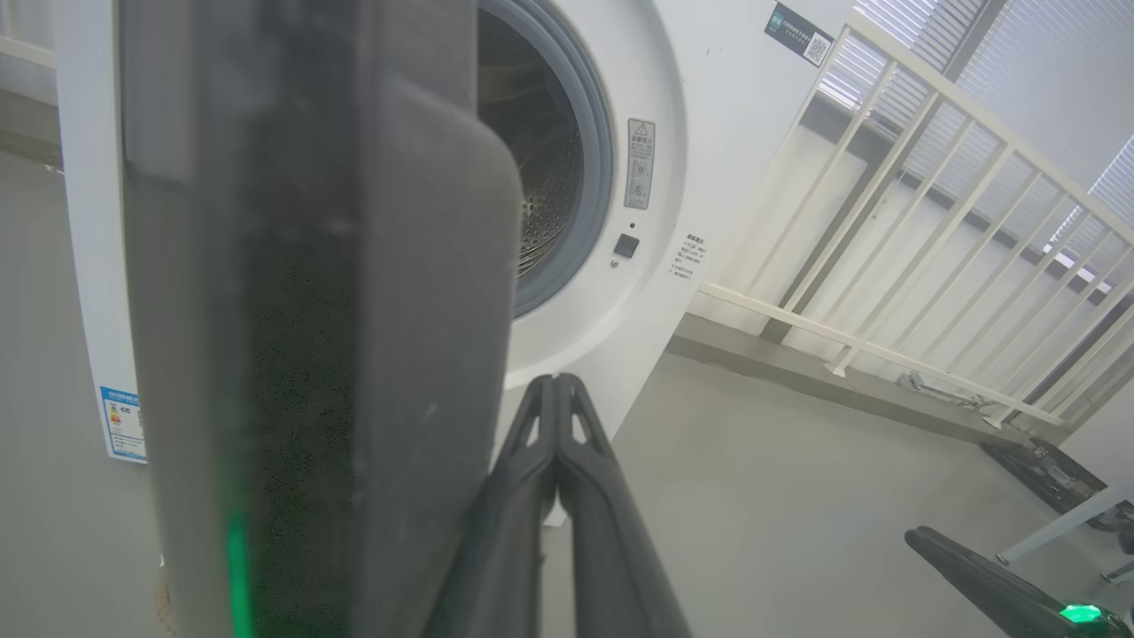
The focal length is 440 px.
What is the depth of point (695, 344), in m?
1.424
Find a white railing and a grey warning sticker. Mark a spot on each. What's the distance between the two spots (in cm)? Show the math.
White railing: pixel (1025, 307), depth ≈ 140.7 cm
Grey warning sticker: pixel (640, 158), depth ≈ 41.1 cm
Difference across the image ≈ 147.0 cm
Depth difference = 140.7 - 41.1 = 99.6 cm
Distance = sqrt(difference across the image^2 + depth difference^2) = sqrt(147.0^2 + 99.6^2) = 177.6 cm
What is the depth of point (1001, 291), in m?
1.380
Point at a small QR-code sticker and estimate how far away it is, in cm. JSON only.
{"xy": [820, 45], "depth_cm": 37.4}
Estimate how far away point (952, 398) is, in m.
1.562
